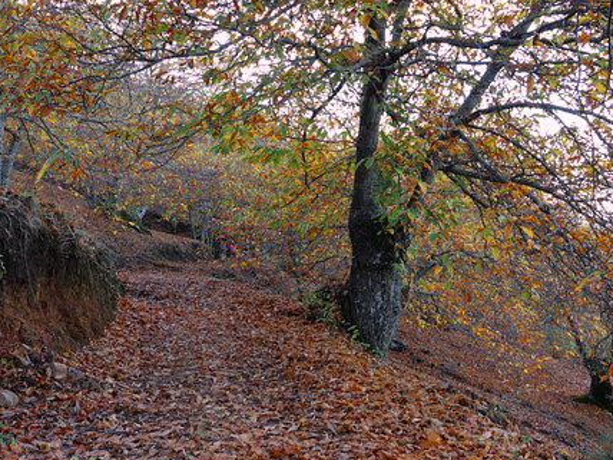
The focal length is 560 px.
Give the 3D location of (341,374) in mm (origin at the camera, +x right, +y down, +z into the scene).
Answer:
(438, 1856, 7070)

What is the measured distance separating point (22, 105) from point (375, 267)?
5.62 meters

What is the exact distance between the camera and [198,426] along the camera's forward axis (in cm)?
542

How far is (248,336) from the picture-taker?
9423 millimetres

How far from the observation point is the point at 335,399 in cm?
620

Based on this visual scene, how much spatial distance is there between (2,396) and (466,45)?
237 inches

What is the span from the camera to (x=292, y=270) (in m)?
14.3

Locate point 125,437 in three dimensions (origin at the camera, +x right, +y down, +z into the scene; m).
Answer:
(-1.73, 1.98, 5.10)

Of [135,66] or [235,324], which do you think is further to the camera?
[235,324]

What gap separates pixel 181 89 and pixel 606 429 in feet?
49.7

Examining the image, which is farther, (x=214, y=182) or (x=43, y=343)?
(x=214, y=182)

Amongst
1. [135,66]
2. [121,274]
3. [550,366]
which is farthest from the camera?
[550,366]

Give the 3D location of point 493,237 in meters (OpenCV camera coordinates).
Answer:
(2.17, 0.11, 6.74)

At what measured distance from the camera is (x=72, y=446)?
15.7 ft

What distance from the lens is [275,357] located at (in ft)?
26.6

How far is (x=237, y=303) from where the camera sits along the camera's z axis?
12649mm

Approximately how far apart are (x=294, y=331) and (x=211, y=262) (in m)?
14.0

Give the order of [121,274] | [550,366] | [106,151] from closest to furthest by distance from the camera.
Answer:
[106,151] → [121,274] → [550,366]

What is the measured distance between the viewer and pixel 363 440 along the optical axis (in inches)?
199

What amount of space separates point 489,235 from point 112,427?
480 centimetres

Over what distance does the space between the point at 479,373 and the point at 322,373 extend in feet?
38.4

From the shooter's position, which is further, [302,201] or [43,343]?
[302,201]

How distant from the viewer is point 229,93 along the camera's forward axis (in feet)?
17.0
